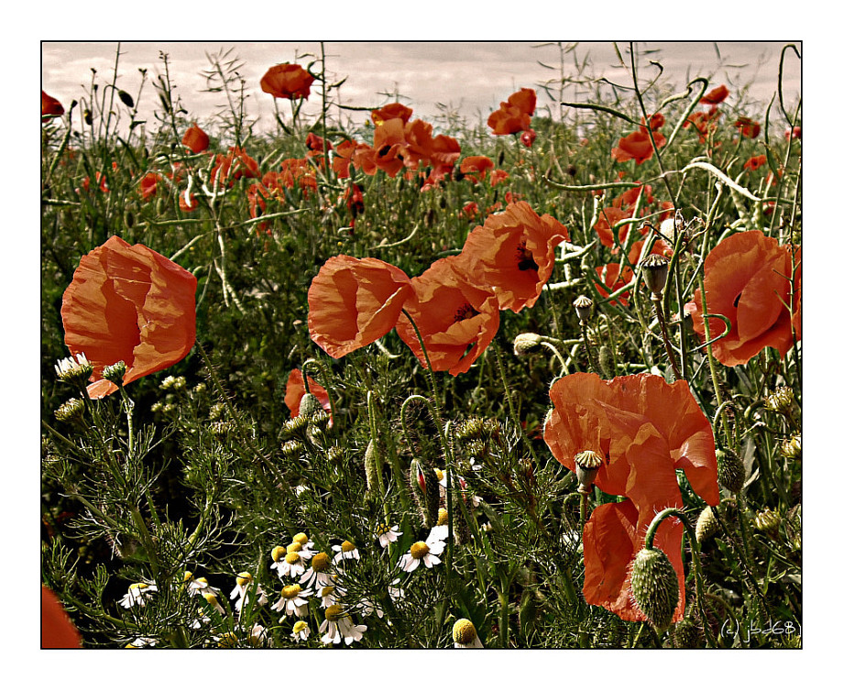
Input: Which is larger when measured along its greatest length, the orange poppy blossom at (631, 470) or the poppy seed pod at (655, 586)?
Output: The orange poppy blossom is bigger in reality.
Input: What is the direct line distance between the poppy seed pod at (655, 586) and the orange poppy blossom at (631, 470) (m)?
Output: About 0.033 meters.
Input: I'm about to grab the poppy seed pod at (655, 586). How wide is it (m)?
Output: Around 0.012 meters, I'd say.
